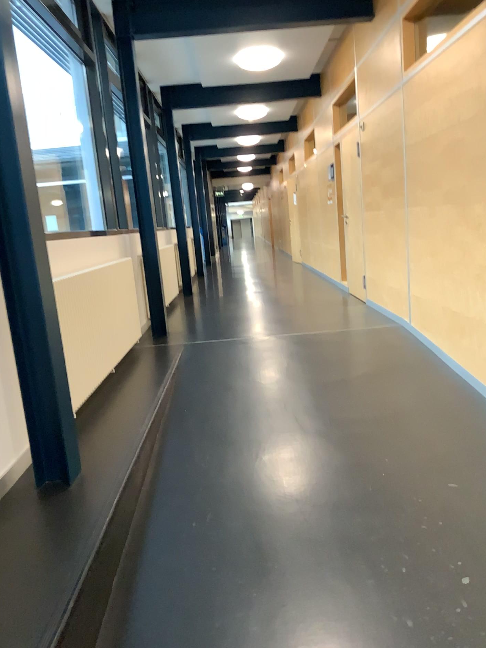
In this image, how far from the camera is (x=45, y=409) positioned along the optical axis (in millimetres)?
2400

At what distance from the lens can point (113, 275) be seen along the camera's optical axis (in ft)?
13.4

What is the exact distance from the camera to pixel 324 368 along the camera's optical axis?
4117 mm

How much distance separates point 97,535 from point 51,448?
0.56 metres

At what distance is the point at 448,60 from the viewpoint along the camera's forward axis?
137 inches

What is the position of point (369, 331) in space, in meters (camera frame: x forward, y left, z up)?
(4.85, -1.12, -0.07)

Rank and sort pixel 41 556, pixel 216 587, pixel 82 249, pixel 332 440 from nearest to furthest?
pixel 41 556 → pixel 216 587 → pixel 332 440 → pixel 82 249

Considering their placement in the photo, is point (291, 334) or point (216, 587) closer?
point (216, 587)

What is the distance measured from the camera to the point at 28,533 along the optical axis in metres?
2.02

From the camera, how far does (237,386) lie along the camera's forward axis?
12.8ft

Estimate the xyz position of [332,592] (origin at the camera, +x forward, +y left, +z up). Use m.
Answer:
(1.96, -0.32, -0.95)

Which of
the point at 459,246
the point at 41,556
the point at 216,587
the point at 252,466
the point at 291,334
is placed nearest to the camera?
the point at 41,556

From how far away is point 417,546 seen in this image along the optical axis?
215 centimetres

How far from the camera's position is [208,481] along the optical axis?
2741 millimetres

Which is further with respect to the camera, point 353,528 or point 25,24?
point 25,24

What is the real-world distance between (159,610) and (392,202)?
4054 millimetres

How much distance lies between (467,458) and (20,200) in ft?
7.90

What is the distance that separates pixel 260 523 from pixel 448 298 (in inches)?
88.9

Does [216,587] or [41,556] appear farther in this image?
[216,587]

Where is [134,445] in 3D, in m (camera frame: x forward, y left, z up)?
(2.83, 0.56, -0.63)

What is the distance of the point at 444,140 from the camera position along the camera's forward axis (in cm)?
366

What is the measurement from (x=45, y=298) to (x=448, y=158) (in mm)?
2733

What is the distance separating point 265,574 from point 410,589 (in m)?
0.52
